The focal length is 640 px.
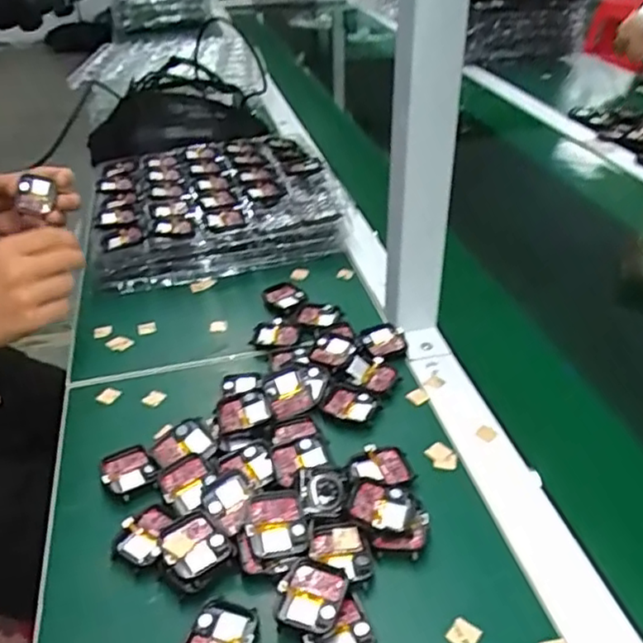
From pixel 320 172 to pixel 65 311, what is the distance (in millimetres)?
343

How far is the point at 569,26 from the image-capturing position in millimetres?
1389

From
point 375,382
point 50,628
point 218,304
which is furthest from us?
point 218,304

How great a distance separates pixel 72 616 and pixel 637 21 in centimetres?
134.7

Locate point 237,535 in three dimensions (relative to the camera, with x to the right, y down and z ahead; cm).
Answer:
(-5.5, 14.1, 42.2)

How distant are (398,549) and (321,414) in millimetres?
136

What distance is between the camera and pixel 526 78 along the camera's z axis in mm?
1399

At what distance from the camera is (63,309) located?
0.598 m

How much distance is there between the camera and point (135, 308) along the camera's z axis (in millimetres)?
671

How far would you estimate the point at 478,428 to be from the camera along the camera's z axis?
1.663ft

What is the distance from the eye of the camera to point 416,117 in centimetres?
49.2

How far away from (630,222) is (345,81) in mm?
1618

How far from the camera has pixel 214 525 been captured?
42.8 centimetres

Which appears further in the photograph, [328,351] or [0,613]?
[0,613]

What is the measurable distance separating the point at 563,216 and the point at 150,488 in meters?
1.202

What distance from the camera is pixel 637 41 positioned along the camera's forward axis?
125.2cm

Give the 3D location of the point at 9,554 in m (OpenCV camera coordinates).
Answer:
(-0.380, 0.284, 0.784)

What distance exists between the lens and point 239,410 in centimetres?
50.8

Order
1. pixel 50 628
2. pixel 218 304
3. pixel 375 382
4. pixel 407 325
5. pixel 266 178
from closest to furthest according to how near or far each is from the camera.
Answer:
pixel 50 628 < pixel 375 382 < pixel 407 325 < pixel 218 304 < pixel 266 178

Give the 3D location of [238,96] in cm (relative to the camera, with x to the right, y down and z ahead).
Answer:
(-12.4, -33.5, 95.7)

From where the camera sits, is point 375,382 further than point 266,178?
No

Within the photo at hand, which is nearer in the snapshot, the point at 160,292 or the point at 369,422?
the point at 369,422

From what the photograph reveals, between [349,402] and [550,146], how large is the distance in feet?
3.594
